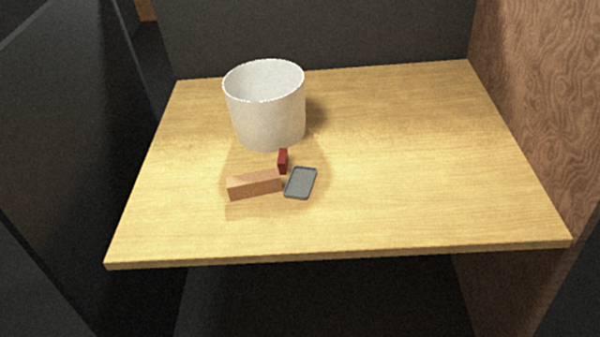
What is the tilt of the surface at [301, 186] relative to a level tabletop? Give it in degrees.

About 0°

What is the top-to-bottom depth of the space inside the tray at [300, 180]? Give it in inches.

About 0.3 inches

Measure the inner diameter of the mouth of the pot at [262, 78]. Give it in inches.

About 8.4 inches

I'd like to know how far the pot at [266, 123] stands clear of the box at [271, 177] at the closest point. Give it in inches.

About 4.4 inches

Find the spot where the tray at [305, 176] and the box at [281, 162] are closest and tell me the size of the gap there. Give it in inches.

About 0.5 inches

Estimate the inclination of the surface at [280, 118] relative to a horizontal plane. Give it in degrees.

About 88°

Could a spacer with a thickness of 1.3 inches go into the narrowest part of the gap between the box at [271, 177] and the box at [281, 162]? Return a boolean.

False

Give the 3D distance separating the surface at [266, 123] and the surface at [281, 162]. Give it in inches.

About 4.4 inches

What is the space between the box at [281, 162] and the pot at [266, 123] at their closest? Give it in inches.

About 1.2 inches

